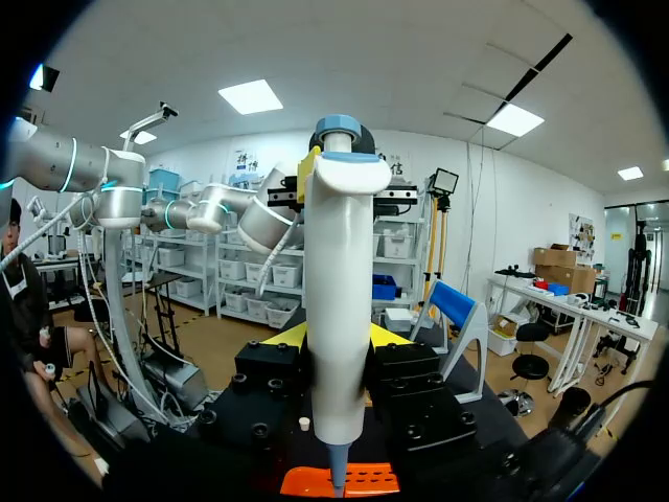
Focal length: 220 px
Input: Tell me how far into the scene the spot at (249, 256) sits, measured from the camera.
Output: 111.2 in
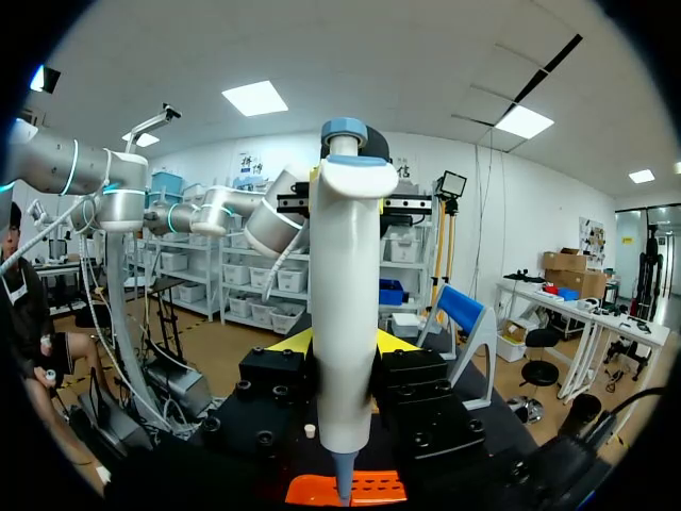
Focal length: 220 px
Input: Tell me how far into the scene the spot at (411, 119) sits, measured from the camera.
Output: 90.5 in
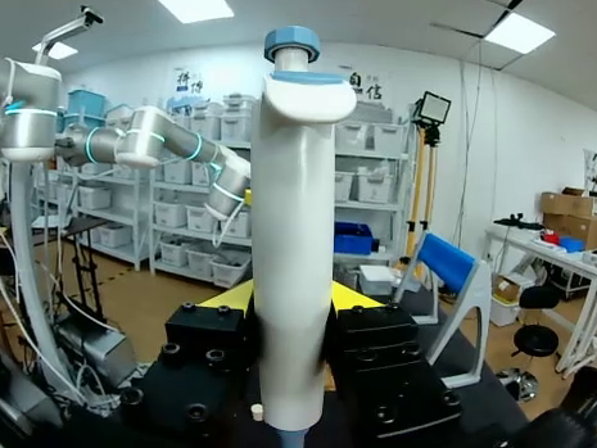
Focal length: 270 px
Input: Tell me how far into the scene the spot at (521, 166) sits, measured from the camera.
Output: 93.7 in
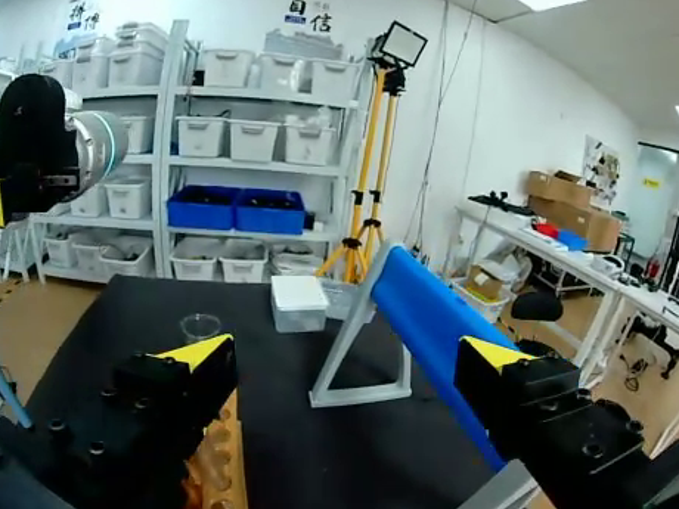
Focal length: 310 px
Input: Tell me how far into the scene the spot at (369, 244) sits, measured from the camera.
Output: 83.1 in
